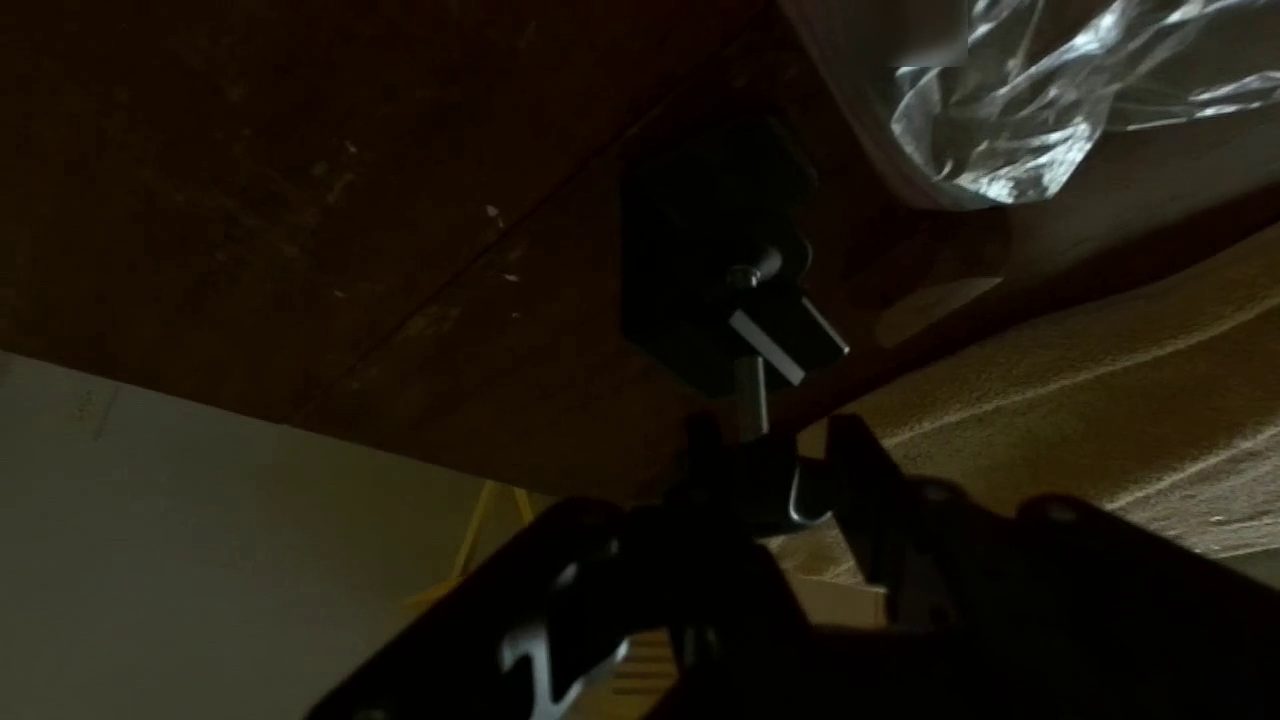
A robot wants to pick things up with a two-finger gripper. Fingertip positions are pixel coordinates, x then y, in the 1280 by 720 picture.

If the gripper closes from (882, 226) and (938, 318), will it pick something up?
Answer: Yes

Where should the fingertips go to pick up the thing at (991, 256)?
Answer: [[855, 267], [1015, 257]]

